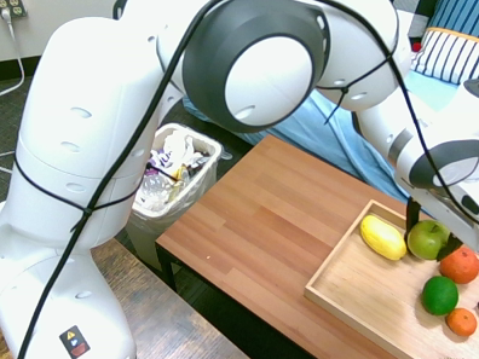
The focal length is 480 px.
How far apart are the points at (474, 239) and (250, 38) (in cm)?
58.8
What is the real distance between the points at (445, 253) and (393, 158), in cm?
26.8
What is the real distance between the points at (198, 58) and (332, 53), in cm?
15.2
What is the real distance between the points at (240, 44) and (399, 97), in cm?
42.9
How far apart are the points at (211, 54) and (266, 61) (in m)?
0.04
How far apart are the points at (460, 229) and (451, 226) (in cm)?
1.6
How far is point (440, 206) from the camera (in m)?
0.78
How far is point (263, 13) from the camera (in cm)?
32.6
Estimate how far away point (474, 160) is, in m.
0.63
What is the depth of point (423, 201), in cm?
81.0
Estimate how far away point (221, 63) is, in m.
0.33
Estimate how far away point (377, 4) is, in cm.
42.9
